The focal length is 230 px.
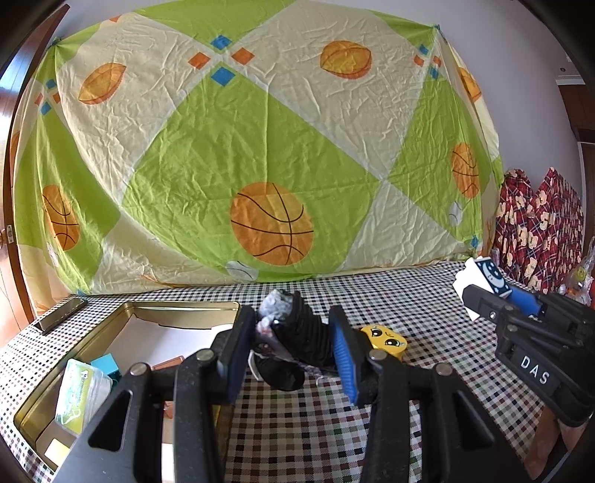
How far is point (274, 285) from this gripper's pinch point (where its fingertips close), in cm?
33.6

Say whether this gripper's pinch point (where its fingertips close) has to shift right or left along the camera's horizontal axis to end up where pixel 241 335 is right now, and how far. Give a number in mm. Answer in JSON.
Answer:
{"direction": "left", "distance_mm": 21}

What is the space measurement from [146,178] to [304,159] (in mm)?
301

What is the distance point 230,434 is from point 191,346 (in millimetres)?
144

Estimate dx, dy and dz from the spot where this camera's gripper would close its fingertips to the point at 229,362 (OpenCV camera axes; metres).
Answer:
(-0.022, 0.004, -0.057)

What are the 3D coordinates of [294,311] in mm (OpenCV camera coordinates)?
(2, 26, 98)

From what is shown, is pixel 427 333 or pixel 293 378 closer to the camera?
pixel 293 378

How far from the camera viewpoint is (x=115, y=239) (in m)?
0.377

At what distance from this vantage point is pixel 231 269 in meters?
0.440

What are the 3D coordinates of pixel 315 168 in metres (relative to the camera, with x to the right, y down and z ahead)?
(0.046, -0.160, 0.402)

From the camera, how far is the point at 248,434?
0.479 feet

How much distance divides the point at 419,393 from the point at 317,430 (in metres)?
0.136

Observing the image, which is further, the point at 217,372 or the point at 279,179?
the point at 279,179

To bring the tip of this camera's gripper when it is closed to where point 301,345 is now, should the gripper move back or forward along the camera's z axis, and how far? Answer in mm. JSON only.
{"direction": "back", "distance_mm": 30}

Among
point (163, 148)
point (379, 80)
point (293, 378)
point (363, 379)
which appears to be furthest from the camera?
point (379, 80)

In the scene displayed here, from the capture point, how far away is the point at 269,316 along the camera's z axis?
97 mm

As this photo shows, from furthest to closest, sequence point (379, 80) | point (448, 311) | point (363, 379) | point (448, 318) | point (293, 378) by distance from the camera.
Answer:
point (379, 80), point (448, 311), point (448, 318), point (293, 378), point (363, 379)

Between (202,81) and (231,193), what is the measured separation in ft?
0.796

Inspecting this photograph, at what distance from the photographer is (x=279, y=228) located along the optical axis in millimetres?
417

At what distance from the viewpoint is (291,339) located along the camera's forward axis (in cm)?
9.7

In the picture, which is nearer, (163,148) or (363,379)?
(363,379)

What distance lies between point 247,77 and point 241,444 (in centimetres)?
53.5

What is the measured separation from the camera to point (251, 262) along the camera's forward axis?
43.0cm

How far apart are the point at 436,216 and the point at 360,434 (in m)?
0.511

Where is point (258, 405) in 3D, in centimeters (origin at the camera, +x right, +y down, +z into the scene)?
(-3.1, 14.4, 18.0)

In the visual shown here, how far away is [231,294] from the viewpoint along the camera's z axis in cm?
42.0

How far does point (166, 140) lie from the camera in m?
0.334
